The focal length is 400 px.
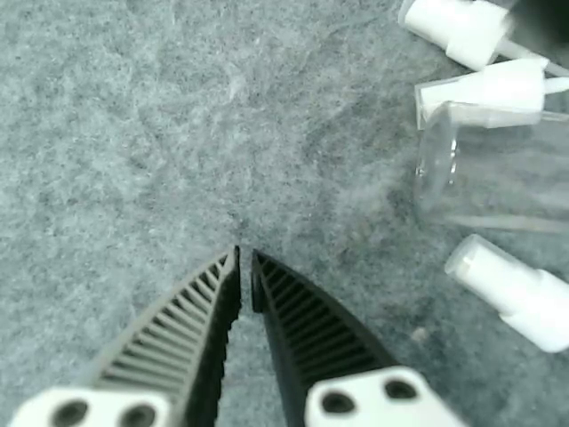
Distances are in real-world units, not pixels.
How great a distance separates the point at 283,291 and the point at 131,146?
0.09 meters

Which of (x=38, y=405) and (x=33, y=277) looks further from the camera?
(x=33, y=277)

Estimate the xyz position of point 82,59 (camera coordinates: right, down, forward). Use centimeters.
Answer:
(-8.4, -6.6, 16.8)

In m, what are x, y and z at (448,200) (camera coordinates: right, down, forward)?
(0.058, -0.006, 0.143)

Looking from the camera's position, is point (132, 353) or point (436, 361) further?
point (436, 361)

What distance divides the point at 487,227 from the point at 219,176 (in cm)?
9.9

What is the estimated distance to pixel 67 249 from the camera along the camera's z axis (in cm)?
15.3

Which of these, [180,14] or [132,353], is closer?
[132,353]

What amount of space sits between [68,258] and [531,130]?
174mm

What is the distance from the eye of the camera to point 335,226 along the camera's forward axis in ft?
0.48

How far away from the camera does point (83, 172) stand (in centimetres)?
15.9

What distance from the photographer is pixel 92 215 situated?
15.5cm

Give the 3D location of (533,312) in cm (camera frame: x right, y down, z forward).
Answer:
(7.5, 2.9, 12.1)

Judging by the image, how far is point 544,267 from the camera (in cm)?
13.9

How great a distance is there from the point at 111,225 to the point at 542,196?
157mm

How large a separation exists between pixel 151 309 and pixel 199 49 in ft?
0.36

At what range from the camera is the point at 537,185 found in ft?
0.46

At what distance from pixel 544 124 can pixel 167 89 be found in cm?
14.1

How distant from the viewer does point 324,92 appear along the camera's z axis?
0.16m

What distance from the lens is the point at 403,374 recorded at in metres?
0.08

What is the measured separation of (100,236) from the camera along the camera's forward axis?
15.3 cm
